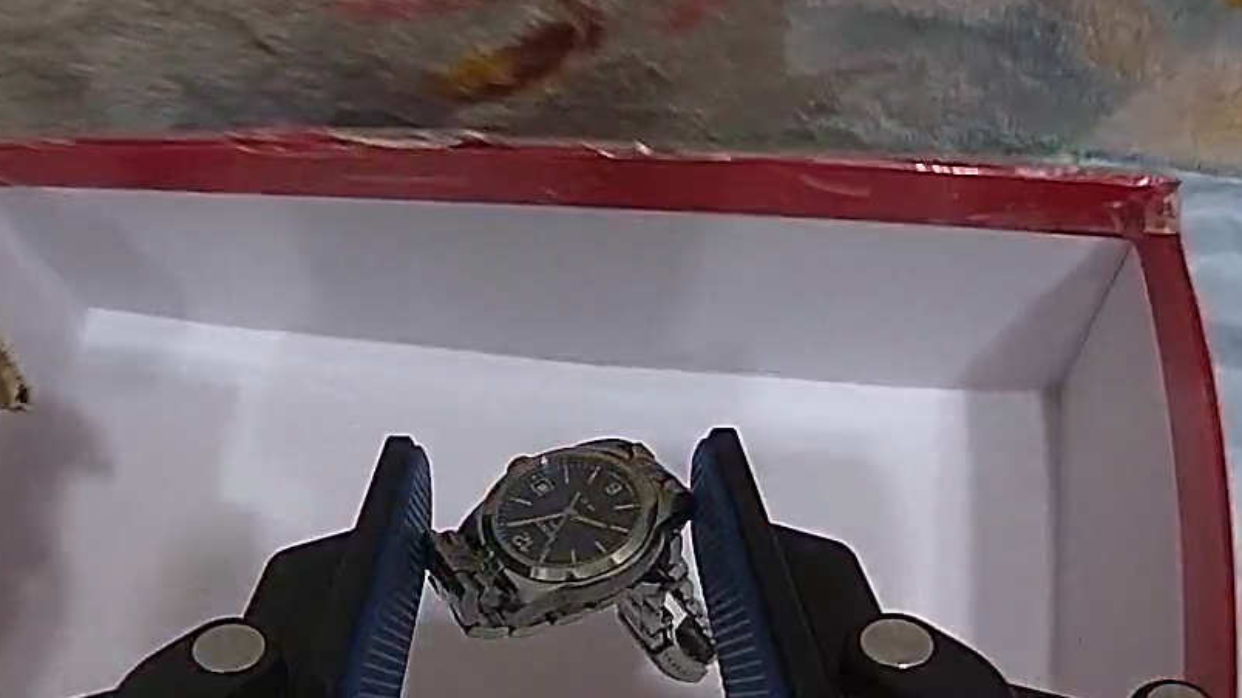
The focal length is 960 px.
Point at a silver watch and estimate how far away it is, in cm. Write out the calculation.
Position in the image: (570, 533)
Opposite edges: (568, 619), (609, 440)
Size in the image = √((609 − 568)² + (619 − 440)²) = 184 px
Actual size ≈ 2.7 cm
Depth = focal length × actual size ÷ size in the image = 960 × 2.7 ÷ 184 = 14.1 cm
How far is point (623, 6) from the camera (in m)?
0.215
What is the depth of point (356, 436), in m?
0.266
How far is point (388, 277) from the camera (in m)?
0.245
